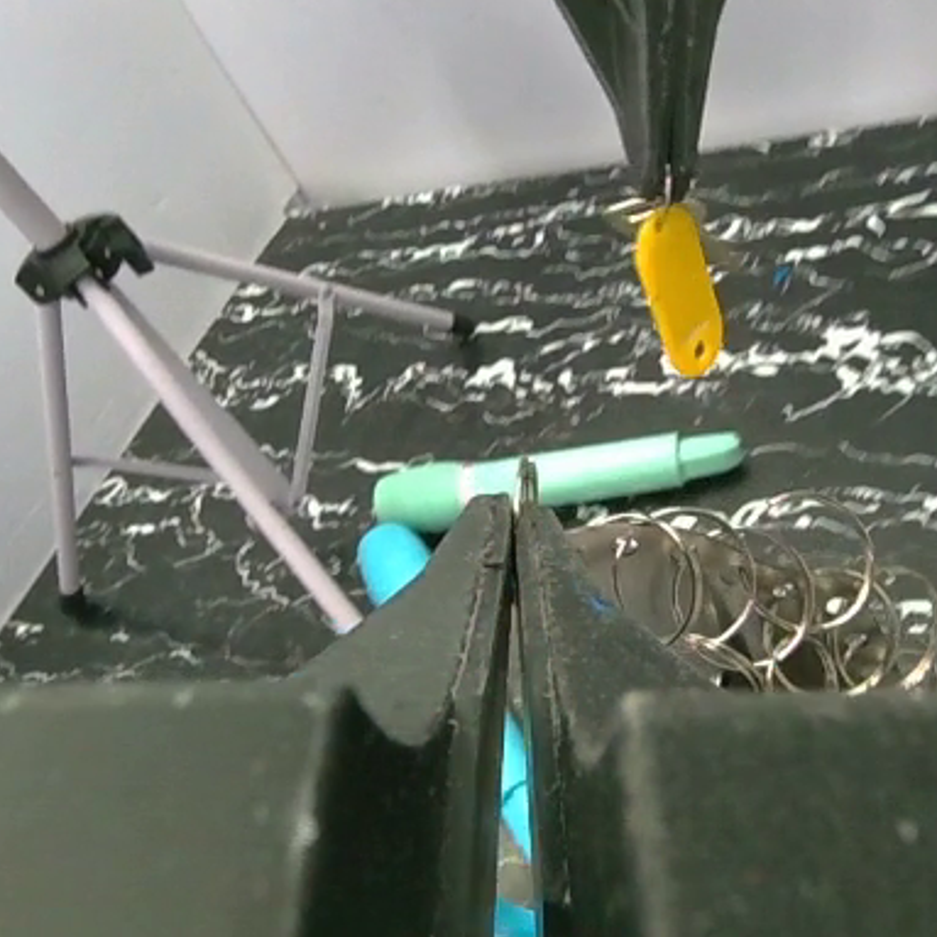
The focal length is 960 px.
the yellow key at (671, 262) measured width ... 0.7 inches.
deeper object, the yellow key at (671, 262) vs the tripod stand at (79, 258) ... The tripod stand.
